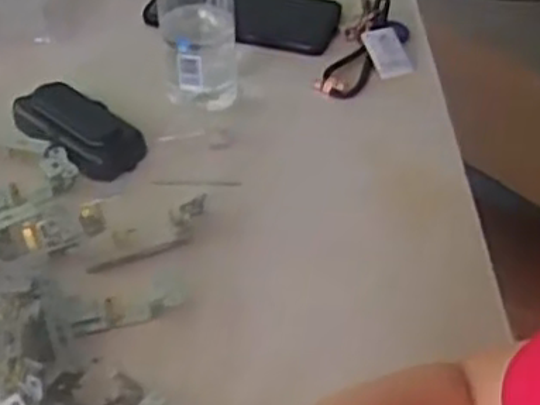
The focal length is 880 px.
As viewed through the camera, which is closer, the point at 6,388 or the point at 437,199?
the point at 6,388

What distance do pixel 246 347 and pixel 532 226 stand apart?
23.68 inches

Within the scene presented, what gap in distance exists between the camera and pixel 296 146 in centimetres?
67.6

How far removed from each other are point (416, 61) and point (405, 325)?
0.271 meters

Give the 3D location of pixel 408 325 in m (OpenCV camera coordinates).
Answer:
(0.090, 0.079, 0.571)

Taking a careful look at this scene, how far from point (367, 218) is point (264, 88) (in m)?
0.160

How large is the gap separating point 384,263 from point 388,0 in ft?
0.950

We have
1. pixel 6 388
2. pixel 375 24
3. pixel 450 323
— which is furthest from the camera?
pixel 375 24

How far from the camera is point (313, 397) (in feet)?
1.803

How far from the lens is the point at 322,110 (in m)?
0.700

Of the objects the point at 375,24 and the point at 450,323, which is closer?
the point at 450,323

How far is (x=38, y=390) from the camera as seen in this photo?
0.471 metres

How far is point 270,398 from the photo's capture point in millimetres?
542

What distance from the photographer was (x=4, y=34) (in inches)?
30.16

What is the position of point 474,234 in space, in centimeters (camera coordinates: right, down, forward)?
(14.3, 2.3, 61.2)

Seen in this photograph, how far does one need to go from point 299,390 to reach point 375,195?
164 millimetres

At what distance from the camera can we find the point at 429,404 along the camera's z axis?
38.8cm

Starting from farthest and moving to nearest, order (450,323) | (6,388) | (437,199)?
(437,199)
(450,323)
(6,388)

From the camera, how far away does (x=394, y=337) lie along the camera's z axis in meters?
0.568

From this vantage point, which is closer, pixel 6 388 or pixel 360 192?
pixel 6 388

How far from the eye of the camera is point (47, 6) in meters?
0.784

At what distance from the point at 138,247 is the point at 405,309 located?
17.9 cm

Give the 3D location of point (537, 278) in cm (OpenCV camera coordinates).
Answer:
(31.5, 9.0, 102.4)
